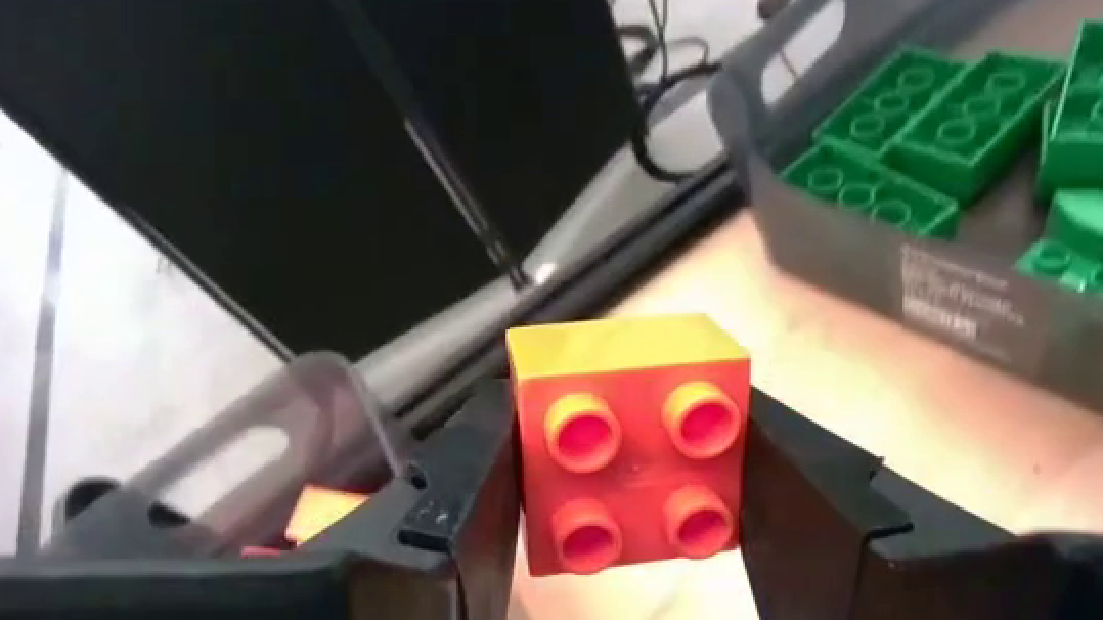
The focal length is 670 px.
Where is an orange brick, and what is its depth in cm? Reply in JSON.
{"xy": [629, 449], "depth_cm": 9.3}
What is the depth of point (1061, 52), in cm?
28.9
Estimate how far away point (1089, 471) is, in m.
0.196
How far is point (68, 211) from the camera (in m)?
2.961
